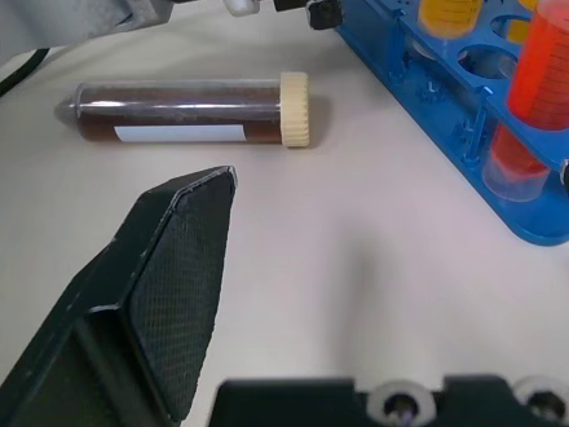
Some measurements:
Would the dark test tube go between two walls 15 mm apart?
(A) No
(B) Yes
A
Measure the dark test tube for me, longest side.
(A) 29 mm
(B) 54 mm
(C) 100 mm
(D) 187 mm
C
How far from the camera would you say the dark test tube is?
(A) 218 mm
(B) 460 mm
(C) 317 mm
A
